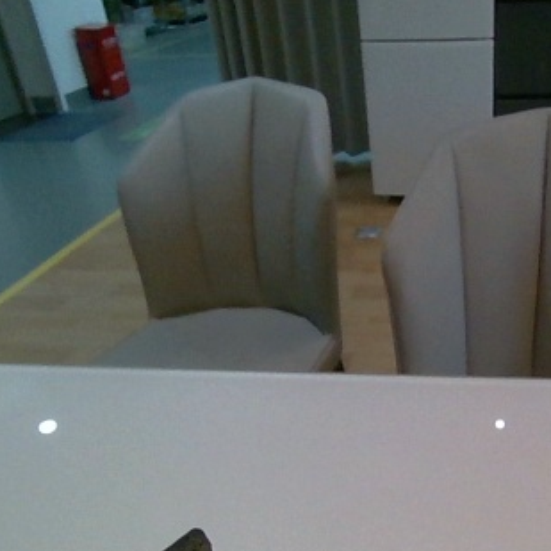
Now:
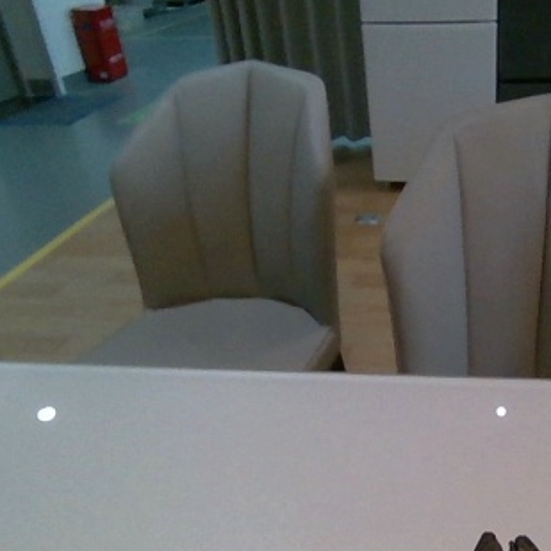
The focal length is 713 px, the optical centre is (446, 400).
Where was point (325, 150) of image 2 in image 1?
[327, 165]
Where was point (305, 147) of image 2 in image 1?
[308, 161]
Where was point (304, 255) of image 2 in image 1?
[306, 266]
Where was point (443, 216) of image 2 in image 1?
[442, 227]
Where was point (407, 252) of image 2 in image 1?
[407, 261]
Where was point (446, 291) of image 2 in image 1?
[445, 299]
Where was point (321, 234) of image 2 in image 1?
[323, 245]
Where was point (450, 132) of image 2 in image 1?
[448, 146]
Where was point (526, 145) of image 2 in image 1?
[522, 158]
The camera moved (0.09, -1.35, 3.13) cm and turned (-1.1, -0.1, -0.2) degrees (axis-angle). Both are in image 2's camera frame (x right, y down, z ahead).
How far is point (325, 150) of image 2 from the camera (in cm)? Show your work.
Match in image 1: (327, 165)
Lens distortion: small
Without the rotation = (327, 165) rotated by (1.1, 0.1, 0.2) degrees = (328, 149)
Disparity in x = 328 - 325 = 3 px, too small to triangulate
Depth by eye ≈ 125.0 cm
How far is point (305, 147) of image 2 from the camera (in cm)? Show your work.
Match in image 1: (308, 161)
Lens distortion: small
Without the rotation = (308, 161) rotated by (1.1, 0.1, 0.2) degrees = (309, 145)
Disparity in x = 309 - 305 = 4 px, too small to triangulate
Depth by eye ≈ 123.0 cm
